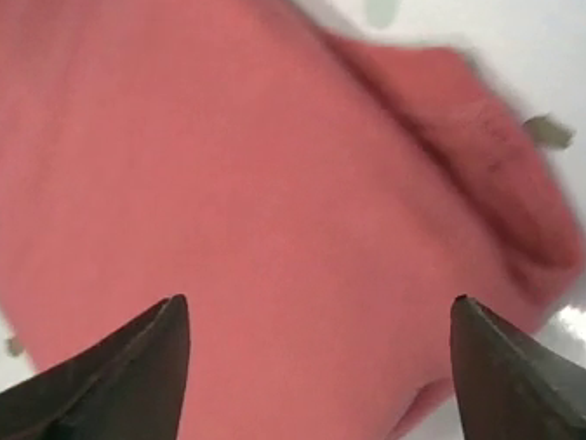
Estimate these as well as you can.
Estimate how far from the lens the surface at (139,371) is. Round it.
0.11 meters from the camera.
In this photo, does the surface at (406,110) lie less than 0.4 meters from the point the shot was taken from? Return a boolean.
True
